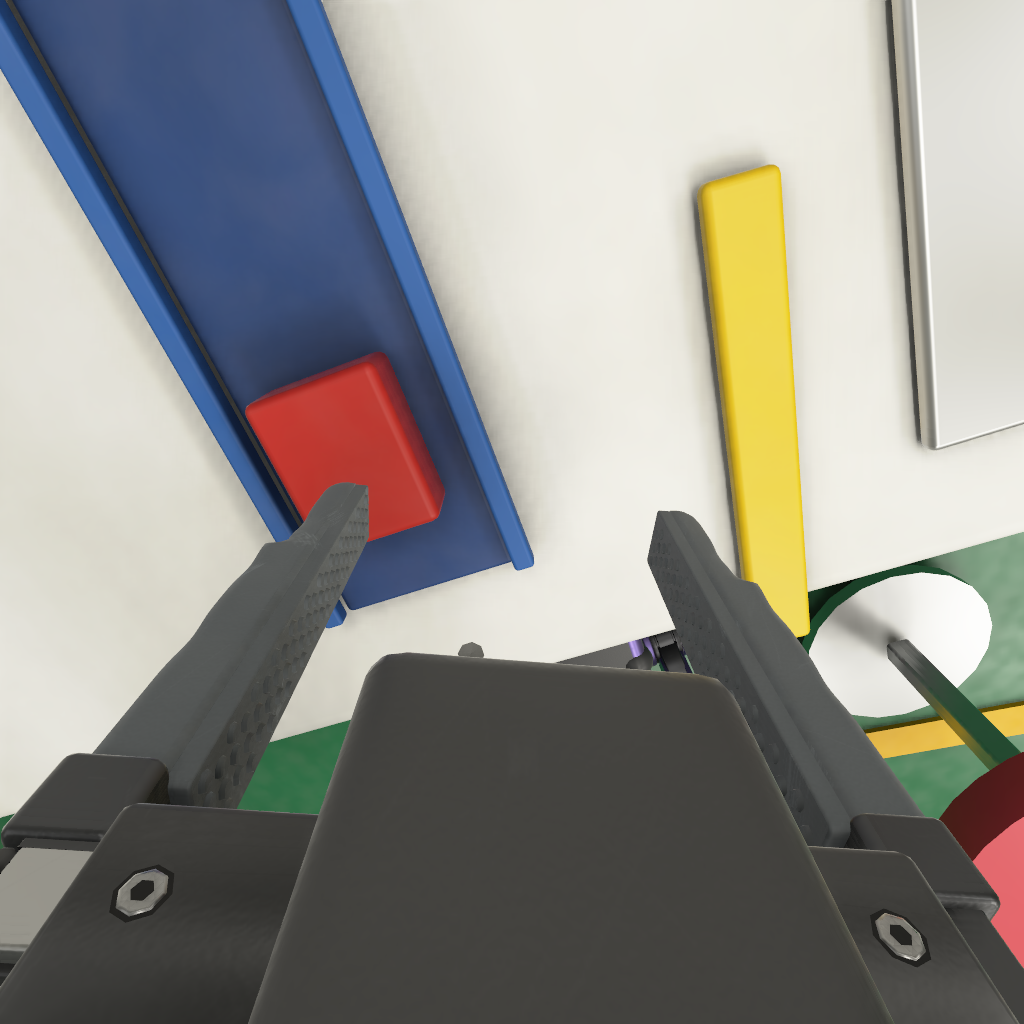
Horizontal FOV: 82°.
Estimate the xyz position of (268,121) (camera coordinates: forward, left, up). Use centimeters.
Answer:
(21.3, 8.8, 14.1)

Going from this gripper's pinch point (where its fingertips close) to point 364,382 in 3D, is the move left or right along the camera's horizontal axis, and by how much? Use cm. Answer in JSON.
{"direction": "left", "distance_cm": 5.5}

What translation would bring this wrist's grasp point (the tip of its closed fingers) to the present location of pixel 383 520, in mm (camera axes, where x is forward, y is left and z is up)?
(77, 53, 0)

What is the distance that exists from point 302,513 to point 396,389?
0.065 m

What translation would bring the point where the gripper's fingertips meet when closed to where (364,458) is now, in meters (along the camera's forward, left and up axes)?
(0.065, 0.059, 0.025)

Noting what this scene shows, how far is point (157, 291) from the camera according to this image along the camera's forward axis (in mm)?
229

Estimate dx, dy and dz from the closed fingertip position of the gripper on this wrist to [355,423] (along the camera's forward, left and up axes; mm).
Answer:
(59, 61, 38)

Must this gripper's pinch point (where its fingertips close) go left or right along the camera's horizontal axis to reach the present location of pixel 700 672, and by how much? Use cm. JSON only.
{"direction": "right", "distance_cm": 4.0}

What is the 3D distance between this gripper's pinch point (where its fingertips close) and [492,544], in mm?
116

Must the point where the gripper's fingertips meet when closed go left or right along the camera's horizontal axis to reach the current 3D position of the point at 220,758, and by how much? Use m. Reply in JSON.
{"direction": "left", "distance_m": 0.040}

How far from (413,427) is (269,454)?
0.058 m

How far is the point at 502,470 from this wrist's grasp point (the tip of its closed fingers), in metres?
0.112

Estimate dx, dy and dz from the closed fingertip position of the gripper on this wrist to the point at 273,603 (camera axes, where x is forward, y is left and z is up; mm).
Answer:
(-61, 43, -13)

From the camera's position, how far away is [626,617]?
31.3 cm

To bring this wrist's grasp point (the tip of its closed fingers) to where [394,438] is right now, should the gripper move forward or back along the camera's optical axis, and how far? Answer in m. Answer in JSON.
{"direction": "forward", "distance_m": 0.062}

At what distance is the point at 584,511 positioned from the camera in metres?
0.287

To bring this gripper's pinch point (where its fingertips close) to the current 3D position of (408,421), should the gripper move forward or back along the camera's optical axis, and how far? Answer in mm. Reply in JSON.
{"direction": "forward", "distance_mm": 74}

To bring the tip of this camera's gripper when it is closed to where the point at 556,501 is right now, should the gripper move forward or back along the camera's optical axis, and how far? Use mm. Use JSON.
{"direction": "forward", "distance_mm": 116}

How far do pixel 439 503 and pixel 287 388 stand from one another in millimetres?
75

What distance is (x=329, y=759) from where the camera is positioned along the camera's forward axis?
55.71 inches
